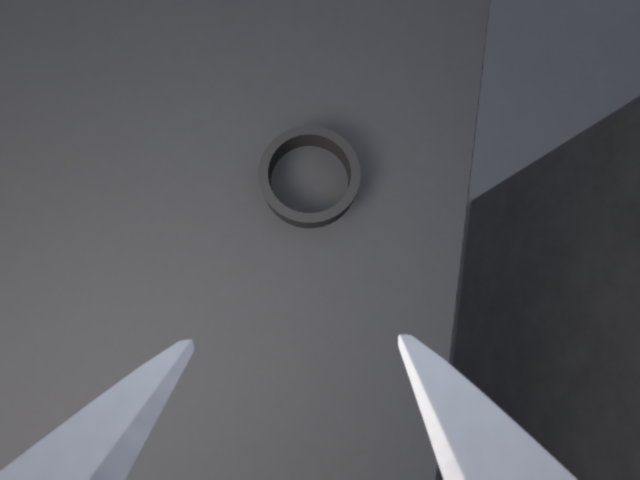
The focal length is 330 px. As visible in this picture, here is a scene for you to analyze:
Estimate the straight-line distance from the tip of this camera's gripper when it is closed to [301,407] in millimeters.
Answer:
214

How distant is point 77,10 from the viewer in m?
0.353

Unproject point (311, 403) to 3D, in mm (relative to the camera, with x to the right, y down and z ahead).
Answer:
(-7, 143, 289)

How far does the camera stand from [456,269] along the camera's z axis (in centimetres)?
31.4

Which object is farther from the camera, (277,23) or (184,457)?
(277,23)

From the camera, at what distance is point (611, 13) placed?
52.15 inches

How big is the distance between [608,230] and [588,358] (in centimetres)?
22.4

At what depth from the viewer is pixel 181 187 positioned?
32.1 centimetres

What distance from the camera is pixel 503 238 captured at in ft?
2.989

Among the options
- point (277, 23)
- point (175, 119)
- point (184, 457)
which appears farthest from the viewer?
point (277, 23)

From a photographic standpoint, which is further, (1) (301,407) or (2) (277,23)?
(2) (277,23)

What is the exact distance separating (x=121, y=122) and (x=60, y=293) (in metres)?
0.173

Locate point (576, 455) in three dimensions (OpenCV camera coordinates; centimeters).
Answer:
(43.1, 36.2, 55.7)

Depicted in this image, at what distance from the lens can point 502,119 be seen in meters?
1.228

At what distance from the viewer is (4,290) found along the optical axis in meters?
0.300

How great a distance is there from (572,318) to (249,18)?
72.0cm

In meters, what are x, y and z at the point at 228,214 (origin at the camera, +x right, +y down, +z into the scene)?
(-0.088, -0.024, 0.318)

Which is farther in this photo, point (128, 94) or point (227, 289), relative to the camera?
point (128, 94)

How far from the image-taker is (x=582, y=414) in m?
0.560

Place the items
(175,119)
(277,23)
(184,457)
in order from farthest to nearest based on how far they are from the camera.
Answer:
(277,23) > (175,119) > (184,457)

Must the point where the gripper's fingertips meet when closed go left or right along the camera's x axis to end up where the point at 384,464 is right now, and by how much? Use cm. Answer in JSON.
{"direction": "right", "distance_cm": 6.3}

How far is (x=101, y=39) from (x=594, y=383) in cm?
84.2

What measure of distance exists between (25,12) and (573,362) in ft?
3.057

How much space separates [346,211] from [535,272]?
2.099ft

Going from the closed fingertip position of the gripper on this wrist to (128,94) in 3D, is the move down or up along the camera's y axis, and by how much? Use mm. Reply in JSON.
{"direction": "up", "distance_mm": 181}

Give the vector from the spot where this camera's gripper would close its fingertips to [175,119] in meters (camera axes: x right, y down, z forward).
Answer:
(-0.138, -0.154, 0.227)

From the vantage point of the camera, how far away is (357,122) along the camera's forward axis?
0.339m
